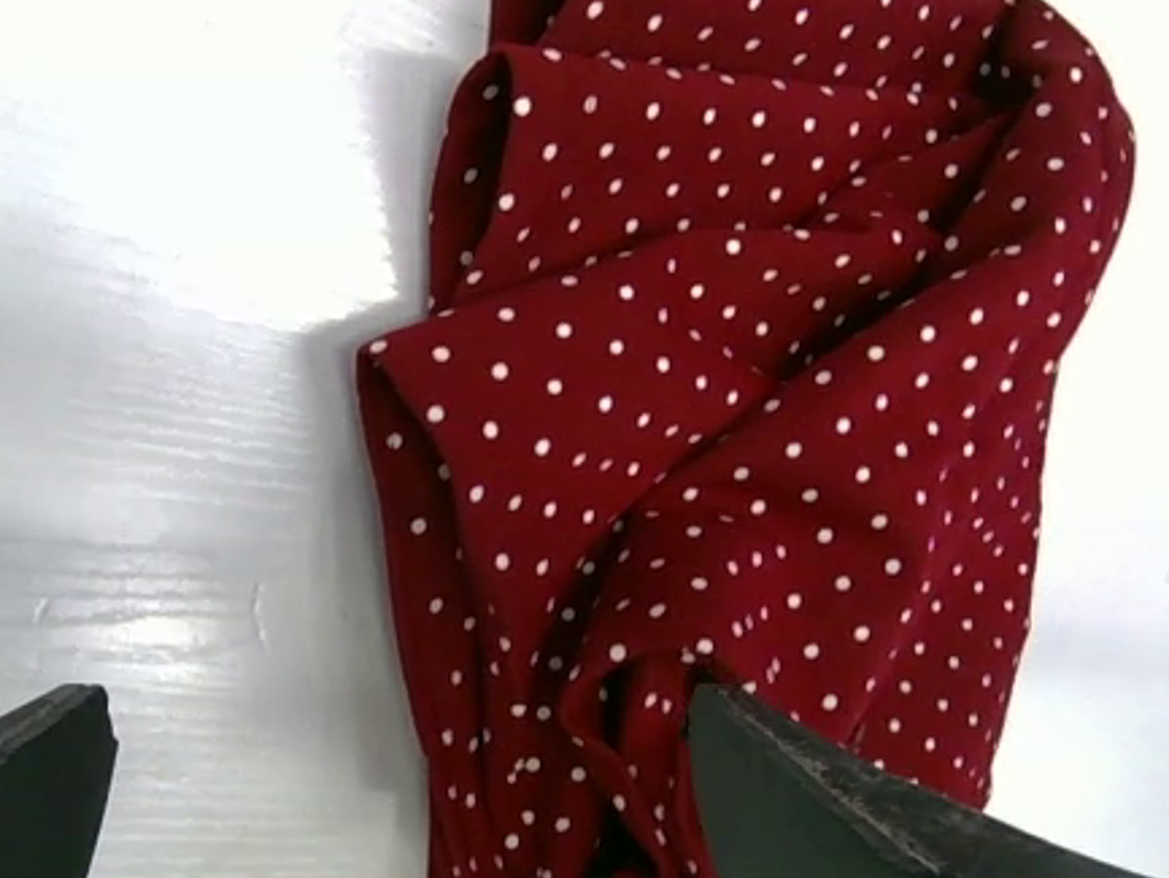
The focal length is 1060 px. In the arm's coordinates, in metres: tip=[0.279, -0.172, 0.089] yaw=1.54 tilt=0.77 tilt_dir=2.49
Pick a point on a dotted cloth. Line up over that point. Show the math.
Dotted cloth: pixel (784, 198)
Going straight down, the gripper lands at: (220, 573)
Error right in the image ≈ 0.131 m
Error up in the image ≈ 0.074 m
Image right, in the arm's axes = (cos(yaw), sin(yaw)) = (cos(1.54), sin(1.54)) = (0.031, 1.000)
Image up, in the arm's axes = (-sin(yaw), cos(yaw)) = (-1.000, 0.031)
Move = error right · image right + error up · image up = 0.131 · (0.031, 1.000) + 0.074 · (-1.000, 0.031) = (-0.070, 0.133) m
Target = tip + move = (0.279, -0.172) + (-0.070, 0.133) = (0.209, -0.039) m
Length of the move = √((-0.070)² + 0.133²) = 0.150 m
Already lined up (within 0.02 m)? 0.150 ≥ 0.02, so no
